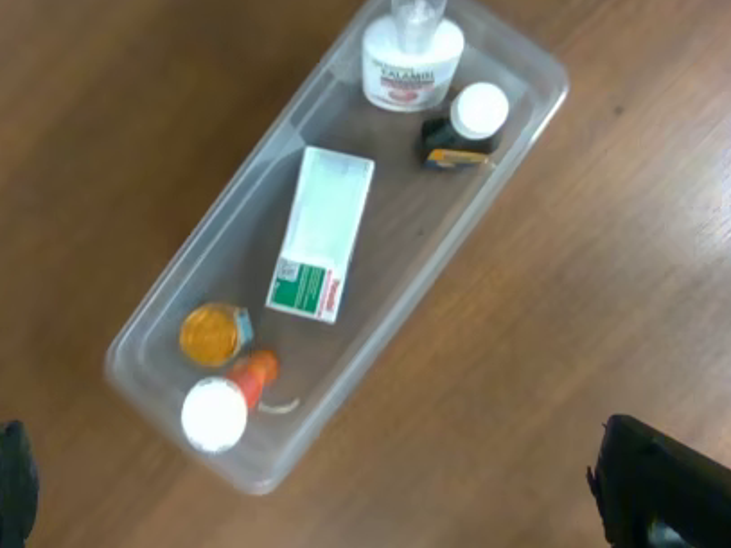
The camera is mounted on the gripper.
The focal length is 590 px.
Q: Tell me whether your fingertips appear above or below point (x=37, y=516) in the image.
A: above
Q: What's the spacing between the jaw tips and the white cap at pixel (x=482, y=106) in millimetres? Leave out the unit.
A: 278
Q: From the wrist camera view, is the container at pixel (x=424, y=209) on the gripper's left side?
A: no
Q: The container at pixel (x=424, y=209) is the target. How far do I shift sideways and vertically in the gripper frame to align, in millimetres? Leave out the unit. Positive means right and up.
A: 79, -101
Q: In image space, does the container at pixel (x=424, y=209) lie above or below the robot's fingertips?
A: above
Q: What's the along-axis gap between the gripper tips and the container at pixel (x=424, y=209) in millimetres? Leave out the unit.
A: 343
